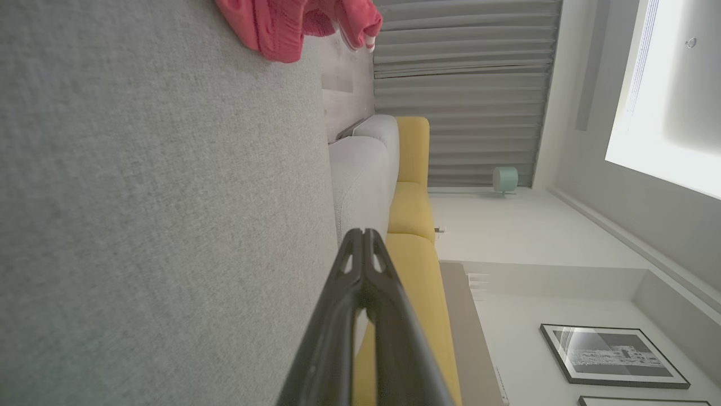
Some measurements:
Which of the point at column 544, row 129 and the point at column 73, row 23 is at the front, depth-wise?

The point at column 73, row 23.

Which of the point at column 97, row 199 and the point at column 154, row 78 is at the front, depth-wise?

The point at column 97, row 199.

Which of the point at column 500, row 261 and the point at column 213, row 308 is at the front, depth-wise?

The point at column 213, row 308.

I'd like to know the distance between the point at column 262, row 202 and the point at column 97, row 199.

11.7 cm.

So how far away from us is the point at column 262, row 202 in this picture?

21.0 cm.

